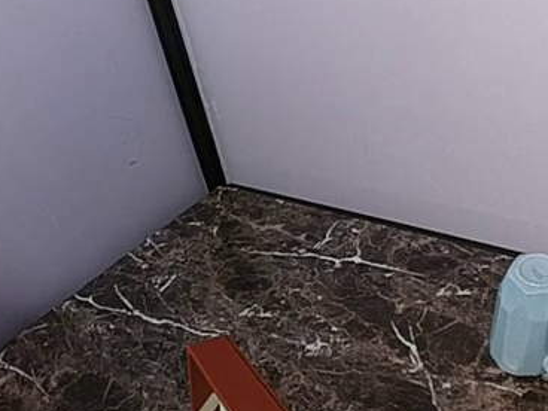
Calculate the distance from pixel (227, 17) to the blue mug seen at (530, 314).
roughly 61.8 centimeters

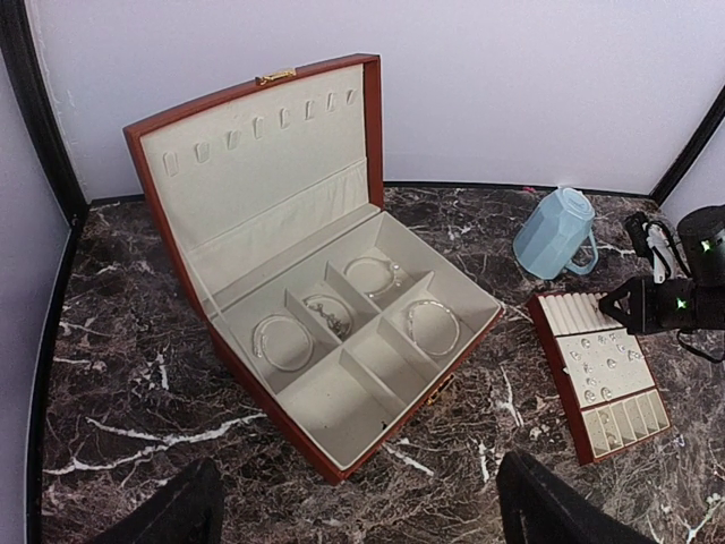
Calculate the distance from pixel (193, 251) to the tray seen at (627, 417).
roughly 48.4 centimeters

